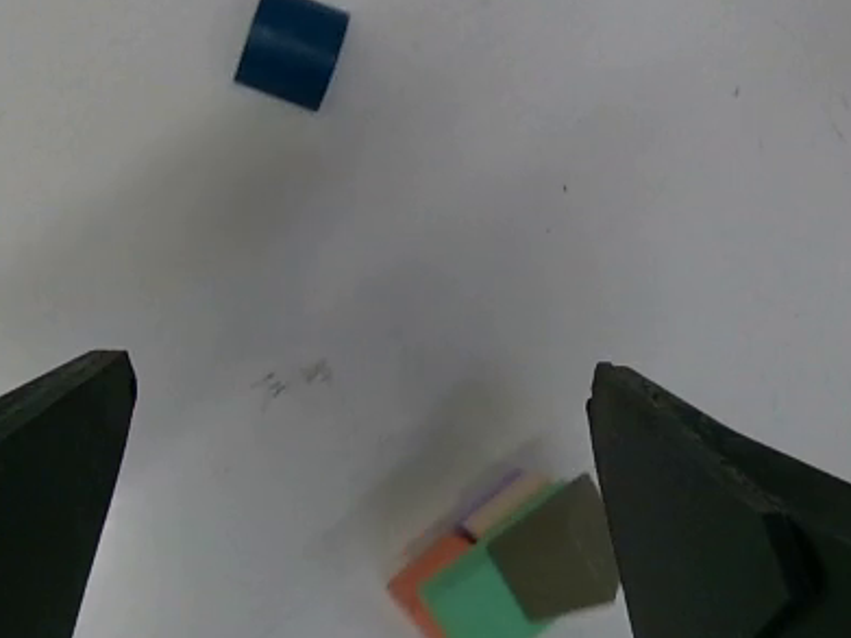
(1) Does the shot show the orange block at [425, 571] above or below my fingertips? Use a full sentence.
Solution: In the shot, the orange block at [425, 571] is below the fingertips.
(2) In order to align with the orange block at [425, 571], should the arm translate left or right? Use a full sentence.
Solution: For alignment with the orange block at [425, 571], the direction of travel is right.
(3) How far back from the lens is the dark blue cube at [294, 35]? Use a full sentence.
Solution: The dark blue cube at [294, 35] has a depth from the camera of 278 mm.
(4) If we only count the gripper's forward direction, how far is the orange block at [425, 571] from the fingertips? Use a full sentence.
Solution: Measured along the approach axis, the fingertips are short of the orange block at [425, 571] by 22 mm.
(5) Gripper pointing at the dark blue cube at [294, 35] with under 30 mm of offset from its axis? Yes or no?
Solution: no
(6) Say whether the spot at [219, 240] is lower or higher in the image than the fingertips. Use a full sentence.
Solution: In the image, the spot at [219, 240] appears higher than the fingertips.
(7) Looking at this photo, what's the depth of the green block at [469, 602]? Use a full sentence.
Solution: Along the camera's viewing axis, the green block at [469, 602] is 247 mm out.
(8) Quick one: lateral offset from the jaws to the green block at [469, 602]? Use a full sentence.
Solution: Laterally, the green block at [469, 602] lies away from the gripper tips by 29 mm to the right.
